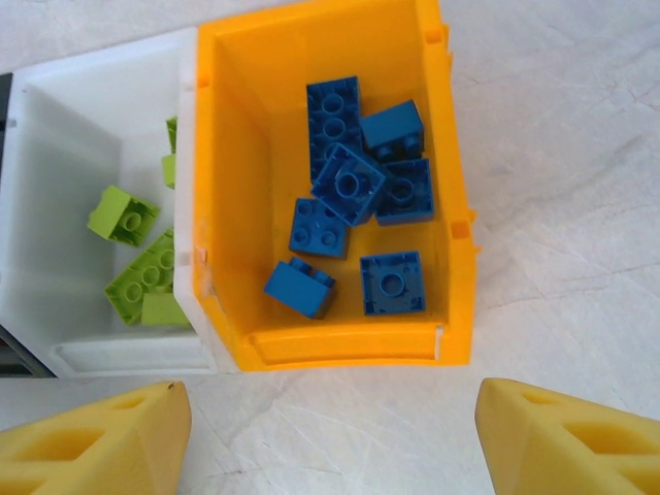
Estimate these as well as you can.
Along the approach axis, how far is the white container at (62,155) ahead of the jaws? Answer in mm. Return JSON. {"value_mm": 183}
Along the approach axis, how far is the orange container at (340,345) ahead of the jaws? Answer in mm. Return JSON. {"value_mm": 90}
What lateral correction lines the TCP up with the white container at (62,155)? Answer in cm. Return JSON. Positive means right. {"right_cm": -16.7}
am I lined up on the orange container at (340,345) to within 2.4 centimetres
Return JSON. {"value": false}
